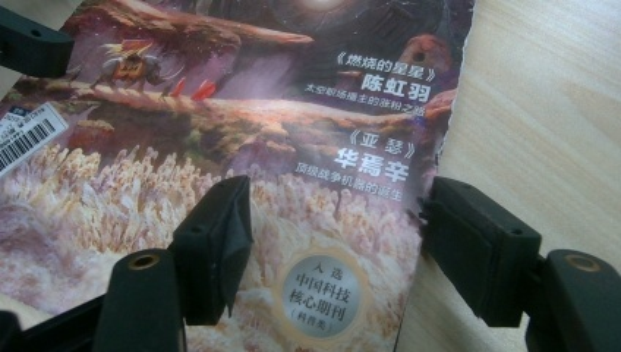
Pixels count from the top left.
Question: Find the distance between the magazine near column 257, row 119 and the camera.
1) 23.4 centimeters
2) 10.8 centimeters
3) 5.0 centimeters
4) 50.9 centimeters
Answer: 2) 10.8 centimeters

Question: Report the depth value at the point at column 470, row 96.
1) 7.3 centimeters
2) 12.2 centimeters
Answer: 2) 12.2 centimeters

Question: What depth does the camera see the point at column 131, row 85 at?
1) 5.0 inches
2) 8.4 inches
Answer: 1) 5.0 inches

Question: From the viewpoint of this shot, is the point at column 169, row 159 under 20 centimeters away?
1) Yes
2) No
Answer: 1) Yes

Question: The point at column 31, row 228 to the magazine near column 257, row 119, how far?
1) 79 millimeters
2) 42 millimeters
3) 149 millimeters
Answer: 1) 79 millimeters

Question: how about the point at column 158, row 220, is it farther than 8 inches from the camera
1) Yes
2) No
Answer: 2) No

